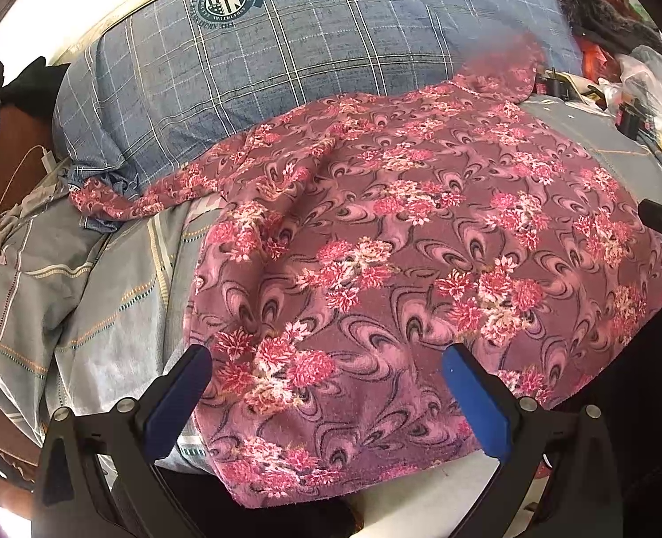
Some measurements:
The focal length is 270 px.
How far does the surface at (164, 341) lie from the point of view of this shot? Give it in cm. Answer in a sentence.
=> As far as I can tell, the surface at (164, 341) is 17.5 cm from the camera.
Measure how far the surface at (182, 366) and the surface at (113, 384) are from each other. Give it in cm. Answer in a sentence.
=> The straight-line distance between the surface at (182, 366) and the surface at (113, 384) is 16.2 cm.
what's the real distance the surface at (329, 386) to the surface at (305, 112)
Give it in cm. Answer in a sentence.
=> From the surface at (329, 386) to the surface at (305, 112) it is 39.2 cm.
